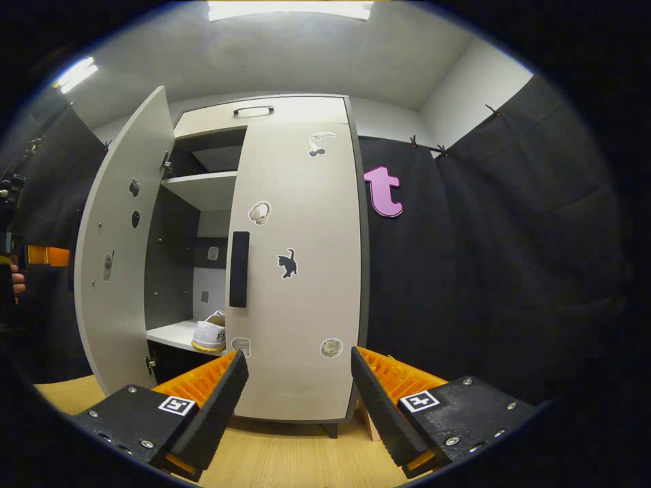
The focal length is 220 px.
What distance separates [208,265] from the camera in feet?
2.217

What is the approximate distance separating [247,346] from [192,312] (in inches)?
16.10

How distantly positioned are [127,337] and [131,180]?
40.6 cm

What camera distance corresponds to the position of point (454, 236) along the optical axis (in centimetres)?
91.7

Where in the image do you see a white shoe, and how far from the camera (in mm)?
[211,332], 379 mm

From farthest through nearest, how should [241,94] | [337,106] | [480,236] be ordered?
1. [241,94]
2. [480,236]
3. [337,106]

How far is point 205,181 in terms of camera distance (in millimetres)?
488

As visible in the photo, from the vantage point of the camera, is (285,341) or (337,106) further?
(337,106)

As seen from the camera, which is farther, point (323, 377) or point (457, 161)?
point (457, 161)

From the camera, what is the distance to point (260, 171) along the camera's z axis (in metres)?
0.442

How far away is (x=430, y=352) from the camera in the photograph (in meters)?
0.787

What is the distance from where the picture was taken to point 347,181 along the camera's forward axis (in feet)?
1.483

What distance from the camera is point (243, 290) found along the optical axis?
35.9cm

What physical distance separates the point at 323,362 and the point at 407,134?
2.007m

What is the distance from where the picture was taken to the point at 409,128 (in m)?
1.643

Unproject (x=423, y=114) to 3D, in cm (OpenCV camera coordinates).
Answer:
(105.7, -147.3, 166.1)

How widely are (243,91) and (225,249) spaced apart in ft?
6.745

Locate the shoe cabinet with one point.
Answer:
(260, 257)

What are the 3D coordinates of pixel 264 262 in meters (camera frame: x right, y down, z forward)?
(-0.116, 0.041, 0.404)
